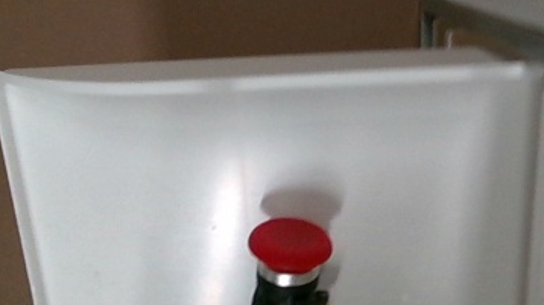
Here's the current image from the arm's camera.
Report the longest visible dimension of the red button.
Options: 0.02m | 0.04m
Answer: 0.04m
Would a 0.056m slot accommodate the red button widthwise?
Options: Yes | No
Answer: Yes
